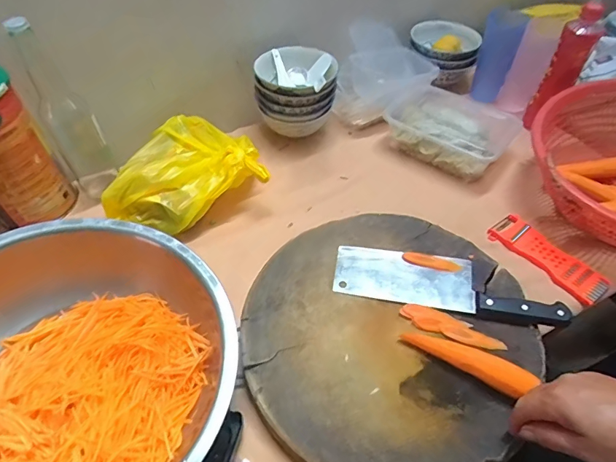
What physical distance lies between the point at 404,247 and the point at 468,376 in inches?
7.78

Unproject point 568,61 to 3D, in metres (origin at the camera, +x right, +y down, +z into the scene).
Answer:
(0.429, -0.279, 0.684)

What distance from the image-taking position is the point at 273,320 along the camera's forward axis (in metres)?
0.522

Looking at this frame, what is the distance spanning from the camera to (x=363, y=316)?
529mm

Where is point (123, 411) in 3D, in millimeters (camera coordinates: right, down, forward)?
(-200, 195, 451)

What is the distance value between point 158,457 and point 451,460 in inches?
11.95

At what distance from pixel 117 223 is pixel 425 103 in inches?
24.21

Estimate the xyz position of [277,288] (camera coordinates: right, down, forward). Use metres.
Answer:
(-0.042, 0.080, 0.573)

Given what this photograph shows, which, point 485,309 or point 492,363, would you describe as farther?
point 485,309

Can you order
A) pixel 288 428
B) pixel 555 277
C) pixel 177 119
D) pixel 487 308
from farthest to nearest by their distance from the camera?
pixel 177 119 > pixel 555 277 > pixel 487 308 > pixel 288 428

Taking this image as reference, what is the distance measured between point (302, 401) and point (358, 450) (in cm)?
7.8

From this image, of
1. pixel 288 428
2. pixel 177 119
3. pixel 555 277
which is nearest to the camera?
pixel 288 428

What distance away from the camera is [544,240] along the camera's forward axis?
64.7 cm

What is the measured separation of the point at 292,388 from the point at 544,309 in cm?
32.5

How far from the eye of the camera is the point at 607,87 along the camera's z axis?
76.0 cm

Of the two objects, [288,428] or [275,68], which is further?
[275,68]

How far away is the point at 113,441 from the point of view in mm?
432

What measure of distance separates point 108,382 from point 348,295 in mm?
301

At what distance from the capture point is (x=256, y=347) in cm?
50.2

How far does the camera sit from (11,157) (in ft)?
1.949

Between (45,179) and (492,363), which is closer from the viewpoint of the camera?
(492,363)

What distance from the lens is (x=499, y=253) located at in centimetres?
65.8

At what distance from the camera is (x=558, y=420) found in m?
0.368
